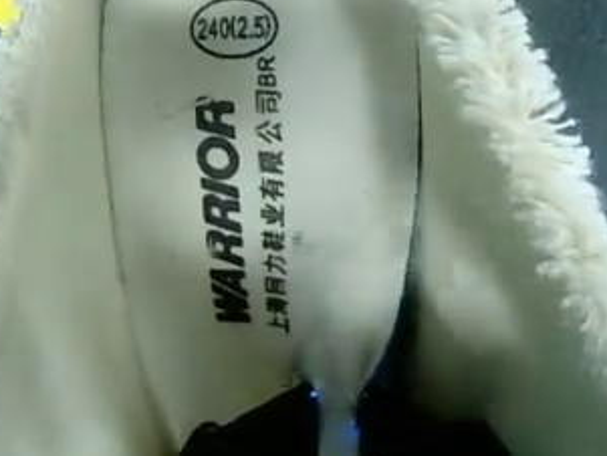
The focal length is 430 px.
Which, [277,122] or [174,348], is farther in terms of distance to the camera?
[174,348]

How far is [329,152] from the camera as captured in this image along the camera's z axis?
0.087 m

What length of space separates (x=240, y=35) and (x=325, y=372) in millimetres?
83

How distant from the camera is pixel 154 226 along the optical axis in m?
0.098

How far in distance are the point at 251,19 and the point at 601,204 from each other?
93mm

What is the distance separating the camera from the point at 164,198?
0.313ft

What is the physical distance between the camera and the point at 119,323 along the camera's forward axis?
0.343 feet

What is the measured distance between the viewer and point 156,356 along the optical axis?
0.110 meters

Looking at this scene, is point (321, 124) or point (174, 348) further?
point (174, 348)

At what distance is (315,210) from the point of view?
0.092 m

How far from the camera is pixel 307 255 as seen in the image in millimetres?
96

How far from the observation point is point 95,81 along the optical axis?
8.6 cm

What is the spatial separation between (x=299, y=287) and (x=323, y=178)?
0.027 meters

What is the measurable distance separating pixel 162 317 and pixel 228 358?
21 millimetres

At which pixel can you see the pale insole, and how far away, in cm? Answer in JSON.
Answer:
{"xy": [253, 144], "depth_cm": 8.8}

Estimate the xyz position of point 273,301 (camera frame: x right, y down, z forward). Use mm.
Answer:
(-7, 18, 101)

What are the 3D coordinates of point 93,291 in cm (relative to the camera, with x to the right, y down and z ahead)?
(-5.3, 1.5, 9.7)
